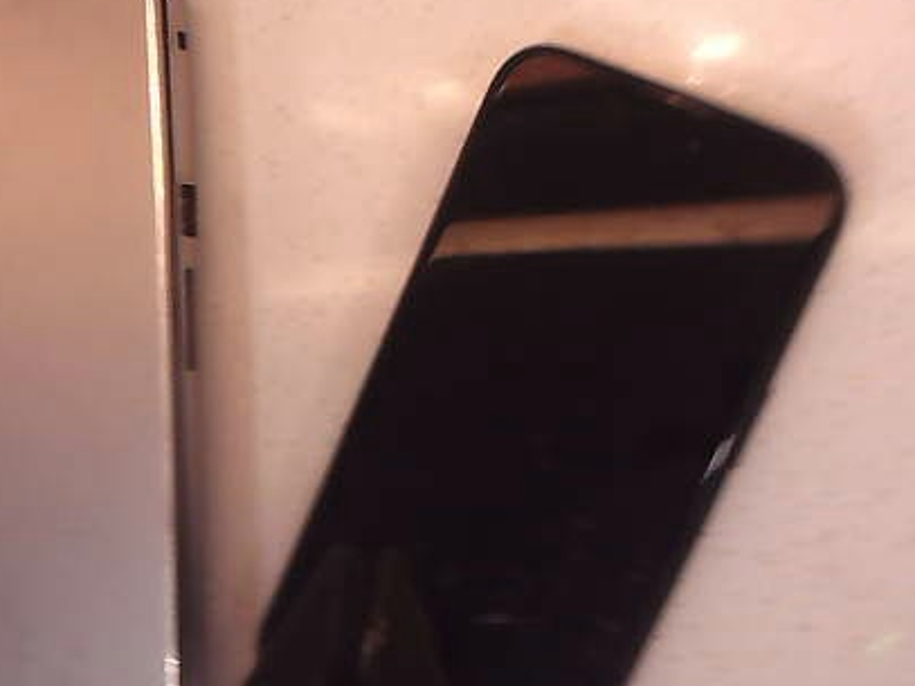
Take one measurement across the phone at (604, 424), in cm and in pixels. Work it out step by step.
Actual span ~ 8.0 cm
Endpoints: (387, 333), (723, 475)
Span in pixels = sqrt((723 - 387)**2 + (475 - 333)**2) = 365 px
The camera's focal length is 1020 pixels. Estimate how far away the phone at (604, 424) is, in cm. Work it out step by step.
Depth = focal length * actual span / span in pixels = 1020 * 8.0 / 365 = 22.4 cm
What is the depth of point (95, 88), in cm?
26.3
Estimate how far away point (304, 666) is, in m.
0.081
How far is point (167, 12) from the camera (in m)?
0.261
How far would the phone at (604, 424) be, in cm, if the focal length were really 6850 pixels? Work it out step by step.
Depth = focal length * actual span / span in pixels = 6850 * 8.0 / 365 = 150.1 cm
